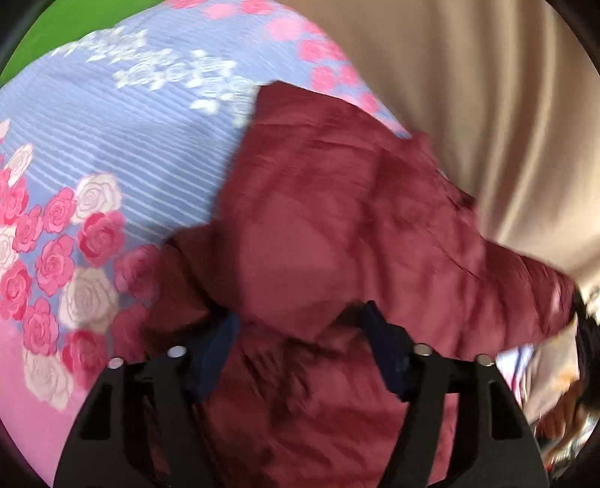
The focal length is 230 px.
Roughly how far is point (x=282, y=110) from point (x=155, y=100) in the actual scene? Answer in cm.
~10.9 centimetres
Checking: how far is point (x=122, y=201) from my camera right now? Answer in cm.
~10.8 centimetres
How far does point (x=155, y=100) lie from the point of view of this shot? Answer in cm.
~13.5 centimetres
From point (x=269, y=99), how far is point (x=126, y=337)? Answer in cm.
~20.0 centimetres
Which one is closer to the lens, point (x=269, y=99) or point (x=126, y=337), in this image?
point (x=126, y=337)
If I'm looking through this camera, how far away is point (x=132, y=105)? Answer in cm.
~12.4 centimetres
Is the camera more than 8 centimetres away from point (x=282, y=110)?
yes
